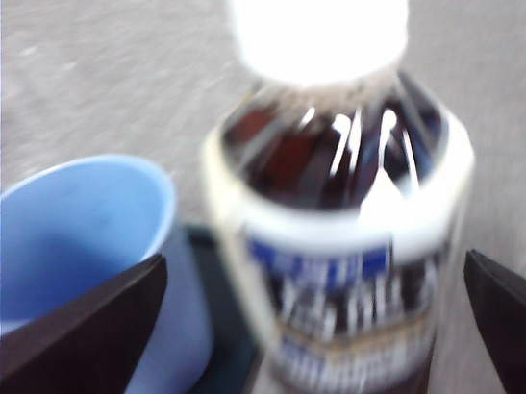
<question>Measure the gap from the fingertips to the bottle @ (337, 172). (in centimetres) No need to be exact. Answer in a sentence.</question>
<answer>The gap from the gripper tips to the bottle @ (337, 172) is around 5 centimetres.</answer>
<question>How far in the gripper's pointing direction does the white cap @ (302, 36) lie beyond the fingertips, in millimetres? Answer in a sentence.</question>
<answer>Only counting the approach direction, the white cap @ (302, 36) is forward of the fingertip plane by 12 millimetres.</answer>
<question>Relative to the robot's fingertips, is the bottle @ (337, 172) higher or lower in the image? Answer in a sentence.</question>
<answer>The bottle @ (337, 172) is higher in the image.</answer>
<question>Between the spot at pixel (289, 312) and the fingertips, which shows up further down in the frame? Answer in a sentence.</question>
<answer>The spot at pixel (289, 312) is further down in the frame.</answer>
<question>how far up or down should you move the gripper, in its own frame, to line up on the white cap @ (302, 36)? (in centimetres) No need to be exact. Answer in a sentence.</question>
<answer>For the arm to point straight at the white cap @ (302, 36), its up/down shift in the gripper frame is 6 centimetres up.</answer>
